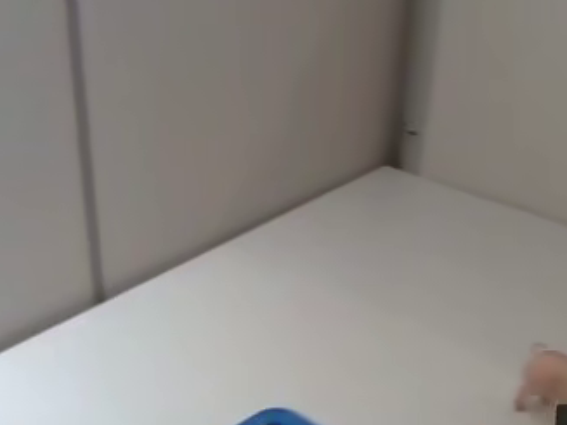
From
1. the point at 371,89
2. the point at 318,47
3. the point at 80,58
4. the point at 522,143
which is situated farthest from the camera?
the point at 371,89

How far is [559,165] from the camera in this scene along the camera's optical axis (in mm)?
703

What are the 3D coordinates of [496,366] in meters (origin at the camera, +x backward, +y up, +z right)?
(-0.495, -0.116, 0.159)

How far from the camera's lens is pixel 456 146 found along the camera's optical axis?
0.778 m

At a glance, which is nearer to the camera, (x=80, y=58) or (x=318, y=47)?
(x=80, y=58)

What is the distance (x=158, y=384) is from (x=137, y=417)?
0.031 meters

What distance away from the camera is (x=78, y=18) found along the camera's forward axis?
473 millimetres

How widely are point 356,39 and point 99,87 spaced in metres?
0.316

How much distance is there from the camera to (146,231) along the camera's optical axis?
1.911 feet

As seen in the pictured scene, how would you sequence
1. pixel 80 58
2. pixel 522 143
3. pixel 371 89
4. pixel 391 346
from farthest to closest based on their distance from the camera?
pixel 371 89, pixel 522 143, pixel 391 346, pixel 80 58

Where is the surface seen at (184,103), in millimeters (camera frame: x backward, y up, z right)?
(-570, 88, -78)

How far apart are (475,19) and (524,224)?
9.05 inches

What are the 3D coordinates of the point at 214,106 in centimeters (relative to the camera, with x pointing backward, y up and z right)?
(-59.7, 9.0, -5.7)

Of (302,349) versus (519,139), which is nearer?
(302,349)

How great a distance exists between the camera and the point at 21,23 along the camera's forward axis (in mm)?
444

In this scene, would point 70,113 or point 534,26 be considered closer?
point 70,113

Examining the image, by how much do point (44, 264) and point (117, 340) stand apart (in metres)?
0.074

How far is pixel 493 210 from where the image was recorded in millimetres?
737

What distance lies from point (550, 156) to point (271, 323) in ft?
1.210

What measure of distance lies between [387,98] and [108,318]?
1.419 feet

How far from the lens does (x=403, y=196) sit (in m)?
0.763

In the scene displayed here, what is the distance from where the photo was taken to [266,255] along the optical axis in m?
0.637

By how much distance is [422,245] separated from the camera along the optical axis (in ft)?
2.171
